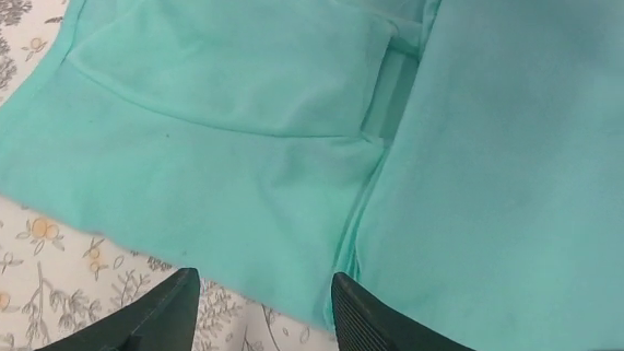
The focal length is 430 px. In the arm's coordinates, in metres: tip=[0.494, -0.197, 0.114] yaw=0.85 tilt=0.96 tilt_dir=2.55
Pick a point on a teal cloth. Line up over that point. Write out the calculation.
Teal cloth: at (491, 235)
Going straight down, the gripper lands at: (294, 272)
Error right in the picture ≈ 0.106 m
Error up in the picture ≈ 0.021 m
Picture right, in the arm's axes = (cos(yaw), sin(yaw)) = (cos(0.85), sin(0.85)) = (0.660, 0.751)
Picture up, in the arm's axes = (-sin(yaw), cos(yaw)) = (-0.751, 0.660)
Move = error right × picture right + error up × picture up = 0.106 × (0.660, 0.751) + 0.021 × (-0.751, 0.660) = (0.054, 0.093) m
Target = tip + move = (0.494, -0.197) + (0.054, 0.093) = (0.548, -0.104) m
Length of the move = √(0.054² + 0.093²) = 0.108 m
Lined up before moving (within 0.02 m)? 0.108 ≥ 0.02, so no
